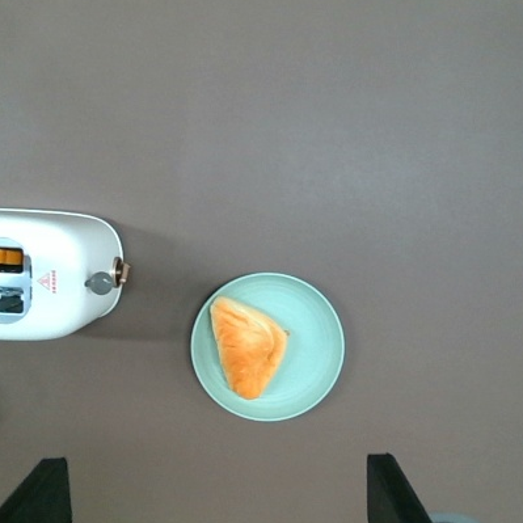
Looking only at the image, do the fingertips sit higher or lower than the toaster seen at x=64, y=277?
lower
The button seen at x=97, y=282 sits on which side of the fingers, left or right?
left
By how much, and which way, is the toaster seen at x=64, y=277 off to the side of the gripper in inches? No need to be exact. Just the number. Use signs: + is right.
-7
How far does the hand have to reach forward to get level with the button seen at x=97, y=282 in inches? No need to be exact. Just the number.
15
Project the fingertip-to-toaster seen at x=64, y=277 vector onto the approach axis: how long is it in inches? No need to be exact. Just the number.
14
